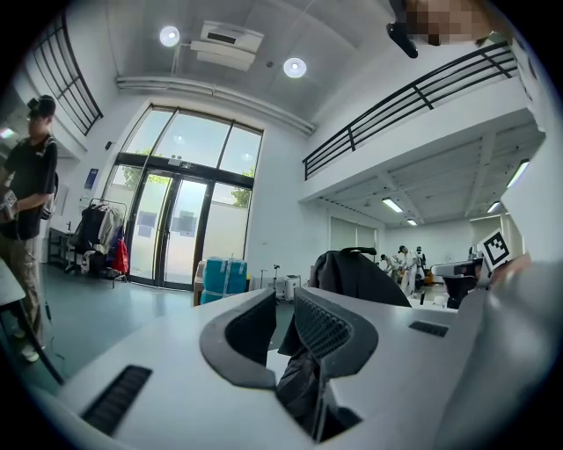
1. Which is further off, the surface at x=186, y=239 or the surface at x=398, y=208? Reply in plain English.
The surface at x=398, y=208 lies farther out.
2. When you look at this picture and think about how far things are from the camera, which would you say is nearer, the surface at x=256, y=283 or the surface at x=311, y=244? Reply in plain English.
the surface at x=256, y=283
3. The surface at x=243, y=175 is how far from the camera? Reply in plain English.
That's 2.92 m.
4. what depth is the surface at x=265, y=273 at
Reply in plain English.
The camera is 2.68 m from the surface at x=265, y=273.
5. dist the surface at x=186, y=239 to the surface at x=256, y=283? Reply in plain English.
roughly 1.65 m
